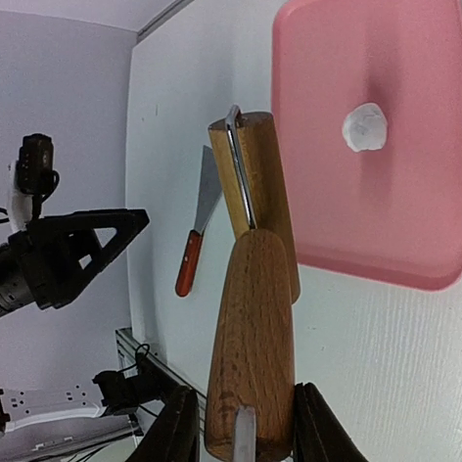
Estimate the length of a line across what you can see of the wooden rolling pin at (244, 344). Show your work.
Physical size: about 2.4 cm
Endpoints: (214, 343), (291, 346)
Size in pixels = sqrt((291 - 214)^2 + (346 - 343)^2) = 77 px
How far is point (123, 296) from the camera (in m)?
0.781
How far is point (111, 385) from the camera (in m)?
0.560
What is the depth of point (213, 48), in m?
0.464
